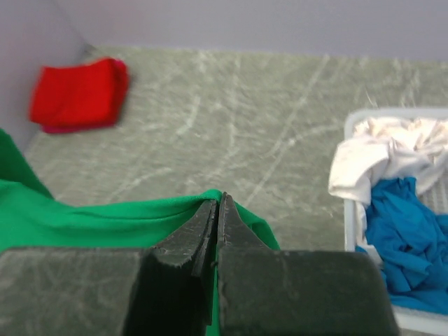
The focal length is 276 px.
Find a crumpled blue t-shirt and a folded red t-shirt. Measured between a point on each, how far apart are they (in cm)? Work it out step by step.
Crumpled blue t-shirt: at (403, 238), depth ≈ 42.1 cm
Folded red t-shirt: at (80, 94), depth ≈ 76.5 cm
Gap across the image ≈ 75.3 cm
Depth gap = 76.5 − 42.1 = 34.4 cm
Total distance = √(gap across the image² + depth gap²) = √(75.3² + 34.4²) = 82.8 cm
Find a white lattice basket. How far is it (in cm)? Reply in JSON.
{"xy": [350, 210], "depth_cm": 43.7}
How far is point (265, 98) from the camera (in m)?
0.695
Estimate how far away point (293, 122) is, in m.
0.648
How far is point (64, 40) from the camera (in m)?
0.900
